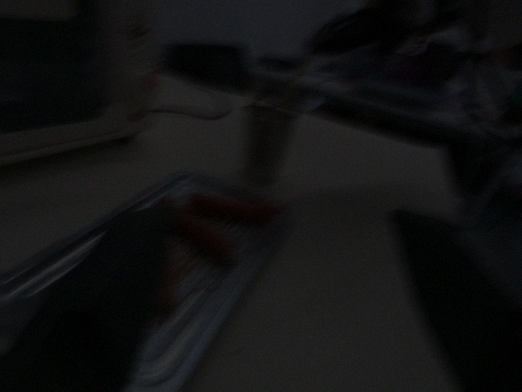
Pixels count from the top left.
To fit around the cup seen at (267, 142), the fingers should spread 53 millimetres.
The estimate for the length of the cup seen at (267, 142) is 101 millimetres.
